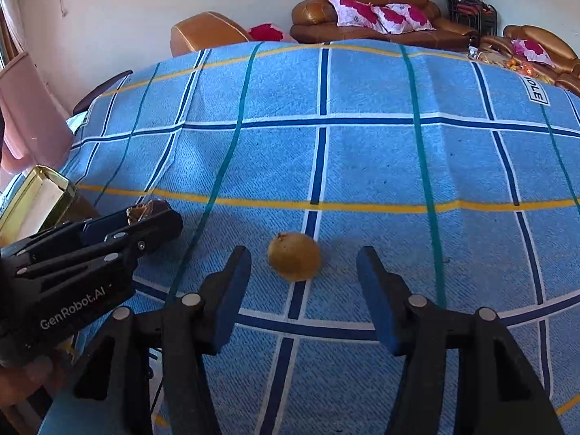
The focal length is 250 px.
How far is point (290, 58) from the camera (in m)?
0.215
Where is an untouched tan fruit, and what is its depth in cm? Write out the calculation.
Position in the image: (294, 256)
Endpoints: (277, 274), (313, 238)
Span in the image = √((313 - 277)² + (274 - 238)²) = 51 px
Real span ≈ 2.6 cm
Distance = focal length · real span / span in the image = 250 · 2.6 / 51 = 12.7 cm
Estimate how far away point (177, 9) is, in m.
1.603
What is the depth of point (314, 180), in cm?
17.8
